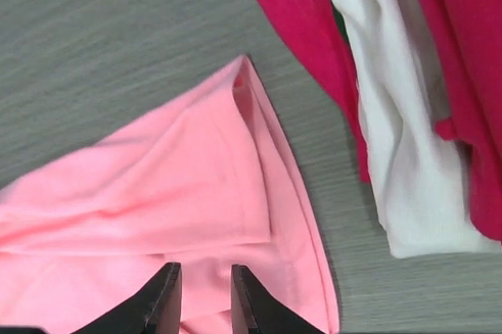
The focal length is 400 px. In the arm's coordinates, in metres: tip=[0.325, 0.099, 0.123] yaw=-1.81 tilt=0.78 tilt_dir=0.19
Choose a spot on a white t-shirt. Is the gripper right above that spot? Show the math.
White t-shirt: at (404, 165)
Where the gripper would land: (274, 226)
Error right in the image: about 0.067 m
Error up in the image: about 0.040 m
Image right, in the arm's axes = (cos(yaw), sin(yaw)) = (cos(-1.81), sin(-1.81)) = (-0.237, -0.972)
Image up, in the arm's axes = (-sin(yaw), cos(yaw)) = (0.972, -0.237)
Move = error right * image right + error up * image up = 0.067 * (-0.237, -0.972) + 0.040 * (0.972, -0.237) = (0.023, -0.075) m
Goal = tip + move = (0.325, 0.099) + (0.023, -0.075) = (0.348, 0.024) m
Distance to move = sqrt(0.023^2 + (-0.075)^2) = 0.078 m
Lined up (within 0.02 m)? 0.078 >= 0.02, so no
